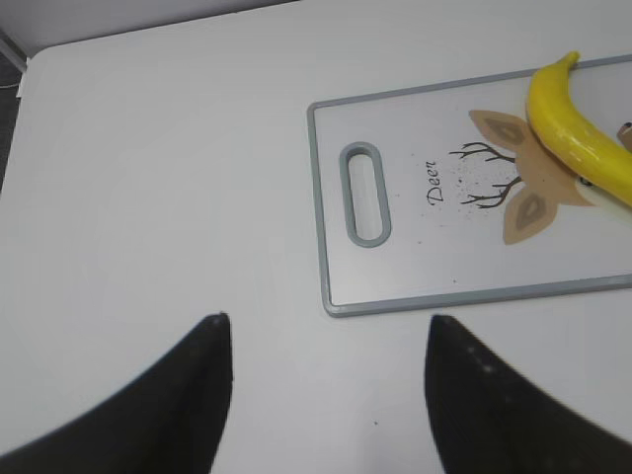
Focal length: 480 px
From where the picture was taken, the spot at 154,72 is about 56.2 cm away.
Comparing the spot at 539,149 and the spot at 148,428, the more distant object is the spot at 539,149.
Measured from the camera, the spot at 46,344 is 43.8 cm away.
